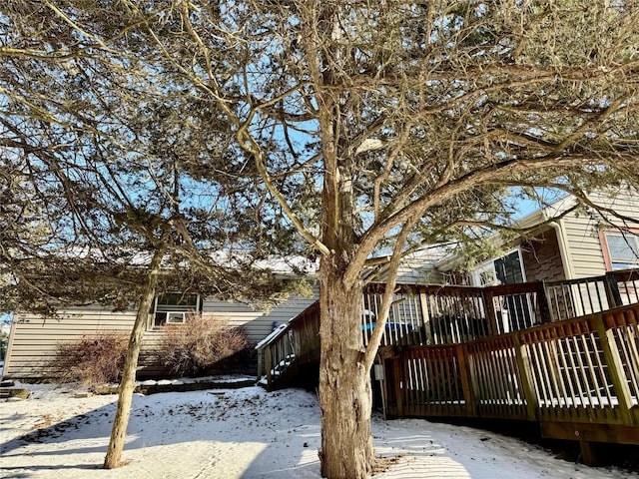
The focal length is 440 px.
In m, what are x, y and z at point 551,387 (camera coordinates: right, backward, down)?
(2.83, -5.37, 1.81)

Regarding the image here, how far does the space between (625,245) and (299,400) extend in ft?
31.9

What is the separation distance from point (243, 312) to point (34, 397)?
19.9 ft

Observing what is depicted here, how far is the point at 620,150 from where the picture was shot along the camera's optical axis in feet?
14.7

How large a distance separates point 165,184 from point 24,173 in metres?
1.75

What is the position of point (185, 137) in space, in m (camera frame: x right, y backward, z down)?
(-1.85, -6.09, -1.41)

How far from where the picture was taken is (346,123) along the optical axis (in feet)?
20.2

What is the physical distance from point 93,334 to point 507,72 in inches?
511

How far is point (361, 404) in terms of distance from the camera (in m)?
4.81

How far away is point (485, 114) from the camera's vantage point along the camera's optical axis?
4484 mm

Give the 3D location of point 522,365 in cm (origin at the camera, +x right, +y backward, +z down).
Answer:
(256, -555, 159)

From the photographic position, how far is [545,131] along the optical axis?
4.27 meters

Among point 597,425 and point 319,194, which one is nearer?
point 597,425

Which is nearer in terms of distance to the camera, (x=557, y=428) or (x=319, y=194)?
(x=557, y=428)

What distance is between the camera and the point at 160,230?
7.04m

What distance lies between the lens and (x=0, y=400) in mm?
9844

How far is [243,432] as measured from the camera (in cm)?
725

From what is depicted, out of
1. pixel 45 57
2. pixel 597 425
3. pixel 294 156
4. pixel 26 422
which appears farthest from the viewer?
pixel 26 422

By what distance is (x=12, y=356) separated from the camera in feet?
40.8

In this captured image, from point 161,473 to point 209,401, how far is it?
434 cm

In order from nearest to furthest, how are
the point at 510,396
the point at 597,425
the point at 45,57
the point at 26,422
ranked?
the point at 45,57
the point at 597,425
the point at 510,396
the point at 26,422

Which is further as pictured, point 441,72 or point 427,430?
point 427,430

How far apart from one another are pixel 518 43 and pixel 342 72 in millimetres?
1565
